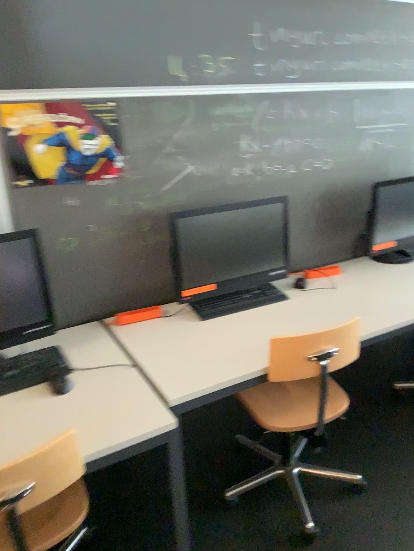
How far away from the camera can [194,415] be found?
246 centimetres

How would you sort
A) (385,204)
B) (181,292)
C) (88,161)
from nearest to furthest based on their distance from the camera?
(88,161), (181,292), (385,204)

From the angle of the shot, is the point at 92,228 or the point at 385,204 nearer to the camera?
the point at 92,228

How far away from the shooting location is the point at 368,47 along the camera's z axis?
8.08 feet

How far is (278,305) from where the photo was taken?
80.4 inches

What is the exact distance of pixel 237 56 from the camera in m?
2.11

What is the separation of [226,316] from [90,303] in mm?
588

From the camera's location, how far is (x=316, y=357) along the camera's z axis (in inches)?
61.5

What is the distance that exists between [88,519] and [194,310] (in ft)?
3.12

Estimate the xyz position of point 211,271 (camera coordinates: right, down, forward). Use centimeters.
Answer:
(2, 1, 198)

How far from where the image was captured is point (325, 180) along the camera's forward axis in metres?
2.41

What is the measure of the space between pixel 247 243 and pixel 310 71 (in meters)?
1.00

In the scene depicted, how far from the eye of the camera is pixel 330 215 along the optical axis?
2498 millimetres

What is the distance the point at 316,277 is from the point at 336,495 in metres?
0.99

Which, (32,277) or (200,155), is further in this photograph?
(200,155)

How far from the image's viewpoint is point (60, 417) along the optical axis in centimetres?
135

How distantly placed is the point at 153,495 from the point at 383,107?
7.40ft

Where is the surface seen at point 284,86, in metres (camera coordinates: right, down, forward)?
(0.38, -0.89, 2.23)

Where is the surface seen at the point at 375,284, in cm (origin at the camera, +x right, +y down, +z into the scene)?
(82, 7, 223)

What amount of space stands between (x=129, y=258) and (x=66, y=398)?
74 cm

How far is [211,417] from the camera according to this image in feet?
8.02

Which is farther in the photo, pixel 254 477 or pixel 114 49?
pixel 254 477

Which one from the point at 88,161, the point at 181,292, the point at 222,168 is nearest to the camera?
the point at 88,161
